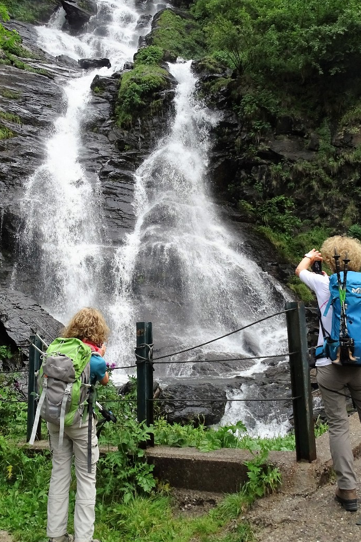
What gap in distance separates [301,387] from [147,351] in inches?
50.9

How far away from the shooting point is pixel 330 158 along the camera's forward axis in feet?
54.7

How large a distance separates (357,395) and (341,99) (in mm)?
16381

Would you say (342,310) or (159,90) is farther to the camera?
(159,90)

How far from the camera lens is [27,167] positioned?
1504cm

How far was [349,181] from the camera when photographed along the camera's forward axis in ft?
54.0

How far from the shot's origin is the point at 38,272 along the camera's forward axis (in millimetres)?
12296

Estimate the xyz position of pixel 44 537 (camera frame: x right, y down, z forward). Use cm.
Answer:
(-100, 195, 360)

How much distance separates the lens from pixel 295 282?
46.0 ft

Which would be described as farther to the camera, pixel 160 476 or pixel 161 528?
pixel 160 476

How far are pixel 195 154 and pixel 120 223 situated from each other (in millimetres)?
5304

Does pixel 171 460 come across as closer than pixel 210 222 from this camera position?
Yes

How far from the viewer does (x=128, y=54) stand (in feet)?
85.1

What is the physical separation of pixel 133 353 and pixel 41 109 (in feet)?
39.6

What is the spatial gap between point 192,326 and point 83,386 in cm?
832

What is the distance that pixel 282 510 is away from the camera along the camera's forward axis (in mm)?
3261

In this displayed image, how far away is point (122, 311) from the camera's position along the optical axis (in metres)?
11.5

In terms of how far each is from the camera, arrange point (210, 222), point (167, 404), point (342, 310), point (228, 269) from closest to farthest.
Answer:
point (342, 310) → point (167, 404) → point (228, 269) → point (210, 222)

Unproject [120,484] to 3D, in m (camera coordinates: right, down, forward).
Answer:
(-0.49, 1.72, 3.94)

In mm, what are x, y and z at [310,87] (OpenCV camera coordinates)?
(5083, -7176, 17818)

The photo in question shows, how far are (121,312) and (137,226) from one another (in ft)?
12.6

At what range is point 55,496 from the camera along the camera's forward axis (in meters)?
3.34

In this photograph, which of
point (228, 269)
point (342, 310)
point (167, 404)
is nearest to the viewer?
point (342, 310)
